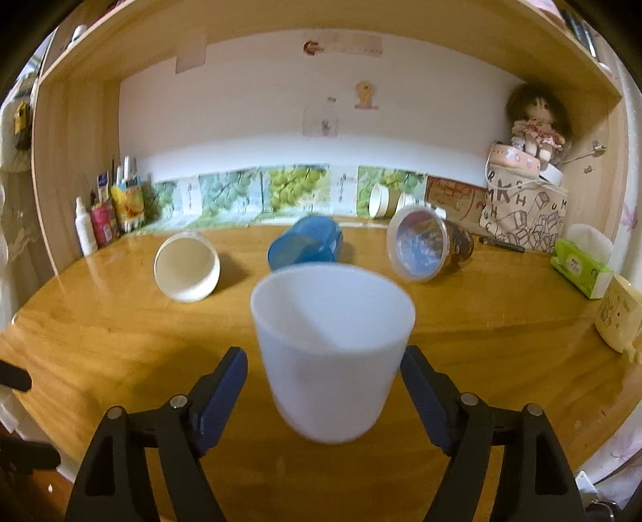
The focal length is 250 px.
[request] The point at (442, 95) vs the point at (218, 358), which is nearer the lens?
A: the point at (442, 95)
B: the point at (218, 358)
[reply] B
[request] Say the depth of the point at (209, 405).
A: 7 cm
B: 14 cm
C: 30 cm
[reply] A
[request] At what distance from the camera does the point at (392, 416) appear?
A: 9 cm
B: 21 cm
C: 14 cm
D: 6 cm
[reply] C
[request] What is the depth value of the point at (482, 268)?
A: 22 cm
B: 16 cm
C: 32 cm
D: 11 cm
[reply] C
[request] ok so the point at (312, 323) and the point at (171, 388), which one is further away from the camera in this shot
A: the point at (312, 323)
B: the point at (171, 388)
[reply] B
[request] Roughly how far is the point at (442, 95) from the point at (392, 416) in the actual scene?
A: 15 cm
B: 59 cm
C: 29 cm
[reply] B
